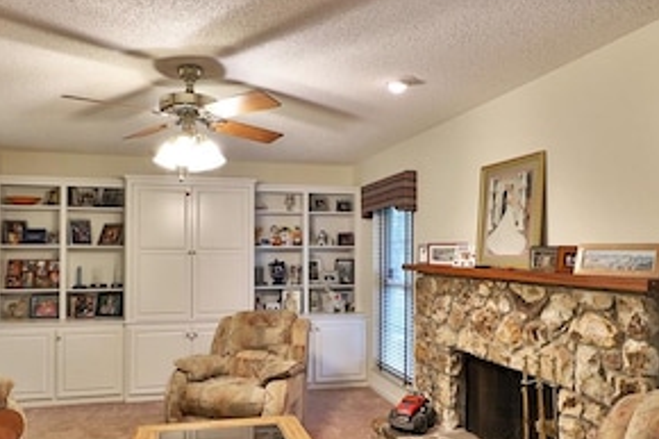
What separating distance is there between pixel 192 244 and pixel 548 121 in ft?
11.4

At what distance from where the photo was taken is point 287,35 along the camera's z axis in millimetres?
2555

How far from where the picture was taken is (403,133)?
4.66 metres

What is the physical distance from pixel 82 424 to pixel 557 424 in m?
3.56

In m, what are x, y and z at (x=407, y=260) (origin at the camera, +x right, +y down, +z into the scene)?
(0.70, 0.39, 5.18)

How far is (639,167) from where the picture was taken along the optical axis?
2.56 meters

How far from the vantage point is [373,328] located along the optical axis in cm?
590

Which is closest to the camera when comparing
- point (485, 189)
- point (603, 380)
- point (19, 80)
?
point (603, 380)

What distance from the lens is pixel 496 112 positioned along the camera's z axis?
3.65 metres

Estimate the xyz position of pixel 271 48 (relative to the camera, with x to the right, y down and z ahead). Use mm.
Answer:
(-283, -802, 2718)

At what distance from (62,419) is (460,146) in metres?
3.83

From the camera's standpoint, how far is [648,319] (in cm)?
235

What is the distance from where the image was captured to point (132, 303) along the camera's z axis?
523 cm

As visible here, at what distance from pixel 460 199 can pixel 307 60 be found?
1670mm

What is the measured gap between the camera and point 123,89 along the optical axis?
330 cm

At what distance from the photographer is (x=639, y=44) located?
2.58 m

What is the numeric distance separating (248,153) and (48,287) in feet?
7.63

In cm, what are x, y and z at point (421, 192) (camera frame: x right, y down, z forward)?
(73, -21, 464)

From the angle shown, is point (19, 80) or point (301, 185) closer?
point (19, 80)

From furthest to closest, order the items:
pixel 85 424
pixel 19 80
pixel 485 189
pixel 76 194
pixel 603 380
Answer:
pixel 76 194 → pixel 85 424 → pixel 485 189 → pixel 19 80 → pixel 603 380

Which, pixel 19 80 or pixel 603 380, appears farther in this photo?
pixel 19 80

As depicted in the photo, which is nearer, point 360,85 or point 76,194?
point 360,85

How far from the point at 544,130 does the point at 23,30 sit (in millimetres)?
2640
